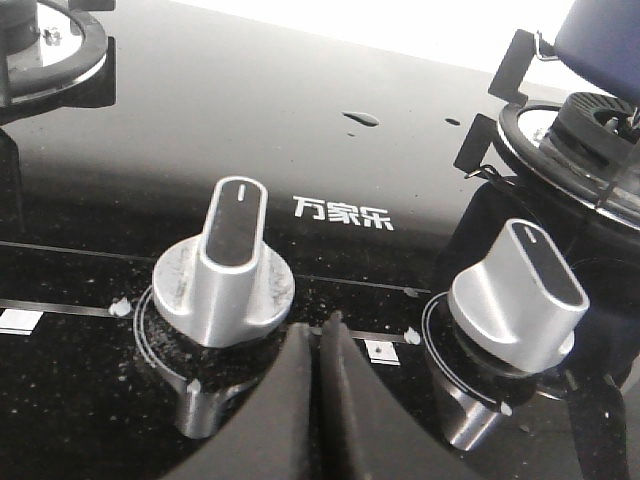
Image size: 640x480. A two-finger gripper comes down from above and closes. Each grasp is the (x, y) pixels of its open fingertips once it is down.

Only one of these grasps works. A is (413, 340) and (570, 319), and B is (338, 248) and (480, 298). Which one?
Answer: A

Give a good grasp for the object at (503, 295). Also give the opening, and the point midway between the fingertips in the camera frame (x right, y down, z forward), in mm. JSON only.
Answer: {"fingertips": [[425, 273], [587, 386]], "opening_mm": 63, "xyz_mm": [63, 37, 175]}

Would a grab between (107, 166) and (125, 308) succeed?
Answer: No

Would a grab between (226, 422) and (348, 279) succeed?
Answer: No

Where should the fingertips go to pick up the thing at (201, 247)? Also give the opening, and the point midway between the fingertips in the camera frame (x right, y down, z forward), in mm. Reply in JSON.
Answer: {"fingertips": [[117, 279], [323, 306]], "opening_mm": 65, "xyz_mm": [-31, 24, 158]}

